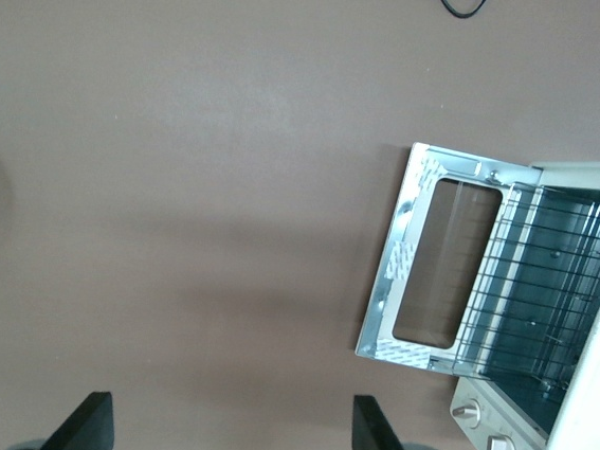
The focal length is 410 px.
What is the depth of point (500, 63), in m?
0.516
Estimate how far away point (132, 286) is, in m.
0.568
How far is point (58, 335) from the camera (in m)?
0.581
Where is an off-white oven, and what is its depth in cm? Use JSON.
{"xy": [486, 297], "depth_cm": 53.8}
